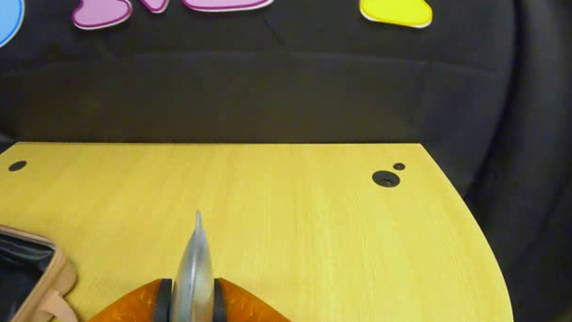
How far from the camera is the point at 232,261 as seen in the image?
389mm

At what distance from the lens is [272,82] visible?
559 mm

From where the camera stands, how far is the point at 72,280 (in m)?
0.300

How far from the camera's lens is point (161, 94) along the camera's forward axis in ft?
1.792

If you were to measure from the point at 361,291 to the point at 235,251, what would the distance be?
0.191 m

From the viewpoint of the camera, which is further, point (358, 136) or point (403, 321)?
point (358, 136)

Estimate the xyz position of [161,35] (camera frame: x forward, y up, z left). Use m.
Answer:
(0.456, 0.257, 0.206)

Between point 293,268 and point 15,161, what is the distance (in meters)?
0.751

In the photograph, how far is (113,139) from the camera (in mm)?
619

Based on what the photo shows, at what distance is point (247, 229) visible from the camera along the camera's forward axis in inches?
17.66

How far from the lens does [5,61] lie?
0.396 m

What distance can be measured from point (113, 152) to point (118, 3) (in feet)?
1.298

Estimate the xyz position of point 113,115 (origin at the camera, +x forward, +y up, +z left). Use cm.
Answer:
(56.4, 11.6, 37.1)

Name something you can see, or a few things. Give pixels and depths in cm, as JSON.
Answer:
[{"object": "flat tube", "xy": [193, 293], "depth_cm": 10.7}]

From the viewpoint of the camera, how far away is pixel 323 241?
43.7 centimetres

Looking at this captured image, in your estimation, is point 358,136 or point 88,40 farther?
point 358,136

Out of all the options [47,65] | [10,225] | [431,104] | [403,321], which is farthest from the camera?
[431,104]

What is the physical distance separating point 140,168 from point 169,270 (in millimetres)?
298
